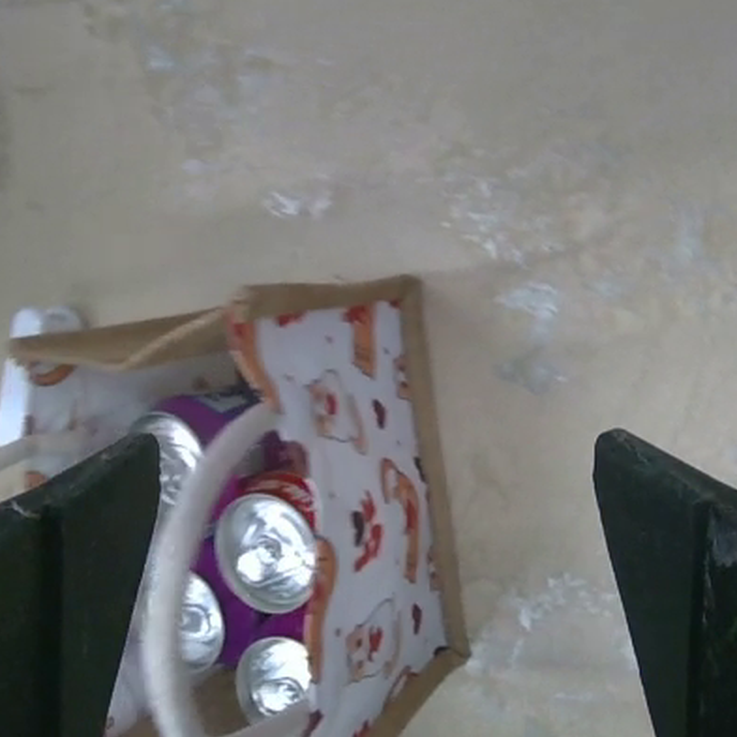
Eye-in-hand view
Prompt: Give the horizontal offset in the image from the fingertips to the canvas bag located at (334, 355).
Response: 19 mm left

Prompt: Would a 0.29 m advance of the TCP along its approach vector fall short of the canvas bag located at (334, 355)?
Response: no

